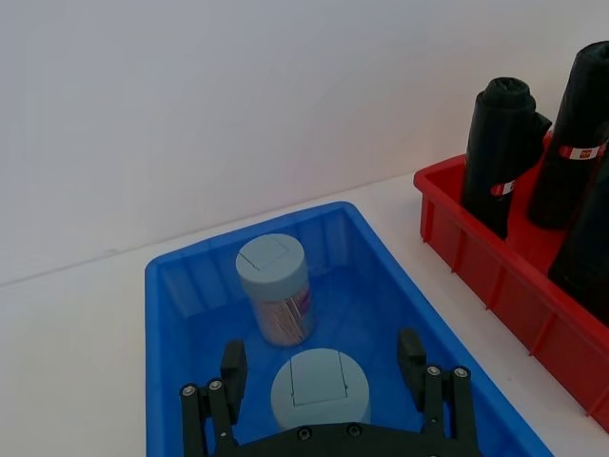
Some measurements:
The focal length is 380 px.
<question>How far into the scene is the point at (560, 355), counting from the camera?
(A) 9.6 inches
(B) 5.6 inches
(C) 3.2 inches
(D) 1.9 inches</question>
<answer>A</answer>
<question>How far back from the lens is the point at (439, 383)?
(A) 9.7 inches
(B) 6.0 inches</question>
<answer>B</answer>
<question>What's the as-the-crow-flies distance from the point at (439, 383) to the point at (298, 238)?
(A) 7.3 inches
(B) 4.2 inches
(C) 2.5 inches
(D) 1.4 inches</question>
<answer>A</answer>
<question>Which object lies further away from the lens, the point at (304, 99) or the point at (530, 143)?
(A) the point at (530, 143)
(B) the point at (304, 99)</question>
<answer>B</answer>
